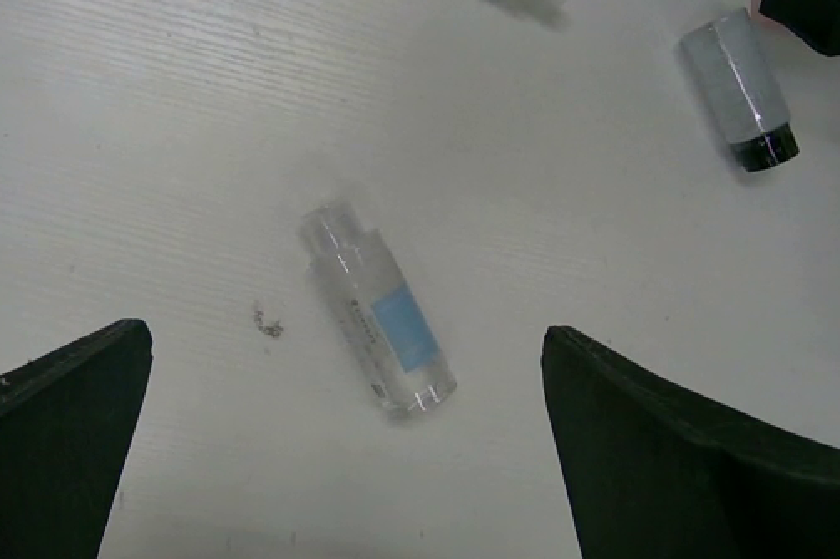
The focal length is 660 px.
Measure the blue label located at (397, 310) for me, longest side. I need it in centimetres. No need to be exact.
4 cm.

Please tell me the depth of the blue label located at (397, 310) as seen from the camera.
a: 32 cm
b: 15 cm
a

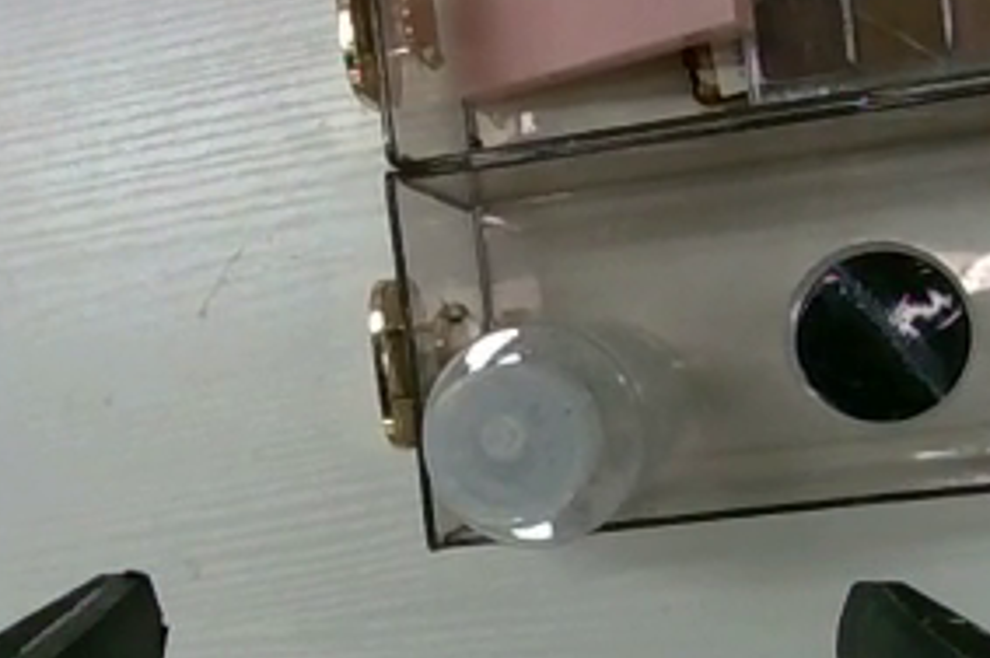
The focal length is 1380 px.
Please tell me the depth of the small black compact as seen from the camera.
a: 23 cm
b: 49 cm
a

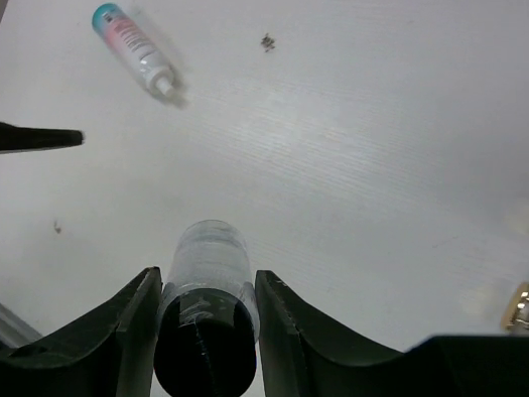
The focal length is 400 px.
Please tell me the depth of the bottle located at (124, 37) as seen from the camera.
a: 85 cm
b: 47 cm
b

